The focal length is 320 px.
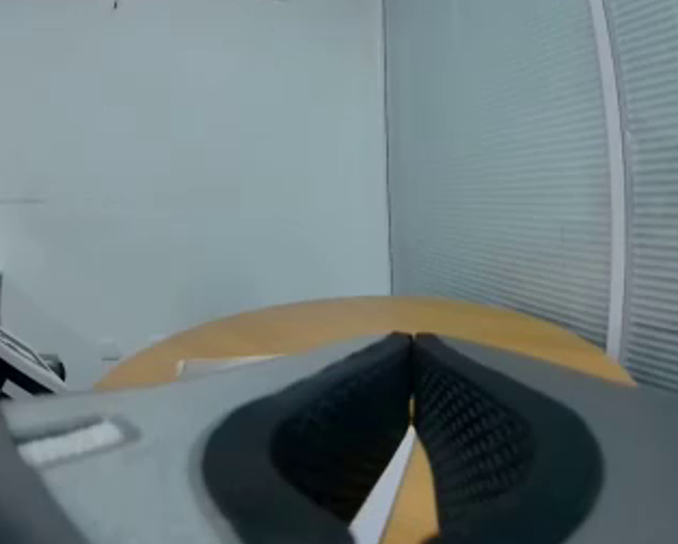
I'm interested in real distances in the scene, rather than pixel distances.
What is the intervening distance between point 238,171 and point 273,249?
1.376 feet

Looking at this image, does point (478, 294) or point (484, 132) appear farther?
point (478, 294)

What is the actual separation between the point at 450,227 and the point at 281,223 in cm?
87.7

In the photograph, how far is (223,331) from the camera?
2.856 feet

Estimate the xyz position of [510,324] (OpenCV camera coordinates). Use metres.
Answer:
(0.411, 0.149, 0.753)

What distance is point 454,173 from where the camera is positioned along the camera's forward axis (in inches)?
41.85

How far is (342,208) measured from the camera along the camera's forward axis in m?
1.730

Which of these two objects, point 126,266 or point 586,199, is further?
point 126,266

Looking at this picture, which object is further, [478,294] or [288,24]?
[288,24]

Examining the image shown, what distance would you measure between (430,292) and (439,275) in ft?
0.335

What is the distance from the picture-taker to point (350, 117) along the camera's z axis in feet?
5.455

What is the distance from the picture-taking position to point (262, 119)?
1545 millimetres

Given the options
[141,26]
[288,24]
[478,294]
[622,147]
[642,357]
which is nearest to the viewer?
[622,147]

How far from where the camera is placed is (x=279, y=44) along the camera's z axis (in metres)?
1.488

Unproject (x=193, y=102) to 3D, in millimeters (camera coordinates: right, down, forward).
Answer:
(-752, -774, 1436)

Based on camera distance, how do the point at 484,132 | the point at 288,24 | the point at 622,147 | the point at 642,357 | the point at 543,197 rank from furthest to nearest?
the point at 288,24, the point at 484,132, the point at 543,197, the point at 642,357, the point at 622,147

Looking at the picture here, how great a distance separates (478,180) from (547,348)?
0.579m

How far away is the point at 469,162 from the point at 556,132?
1.151 feet

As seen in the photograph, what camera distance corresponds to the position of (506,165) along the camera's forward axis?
32.70 inches

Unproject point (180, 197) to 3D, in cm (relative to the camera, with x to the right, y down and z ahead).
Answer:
(-76.5, -31.7, 151.3)

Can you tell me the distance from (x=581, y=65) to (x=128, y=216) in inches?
72.67

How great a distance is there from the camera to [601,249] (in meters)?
0.605

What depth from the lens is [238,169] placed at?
5.128ft
